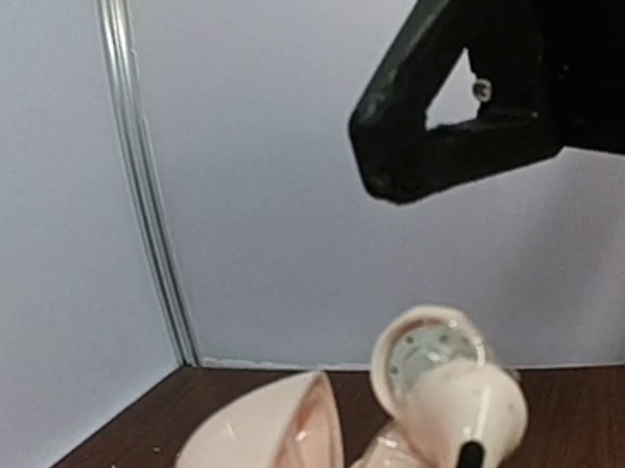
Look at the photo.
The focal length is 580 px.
<question>Which one is closer to the lens, pixel (457, 174) or pixel (581, 162), in this image?</question>
<answer>Pretty sure it's pixel (457, 174).</answer>
<question>Pixel (565, 383) is how far from the camera? A rough figure will do.</question>
<answer>I'd estimate 59 cm.</answer>
<question>What's nearer the camera in this picture, pixel (552, 256) or pixel (133, 182)?</question>
<answer>Pixel (552, 256) is closer.</answer>
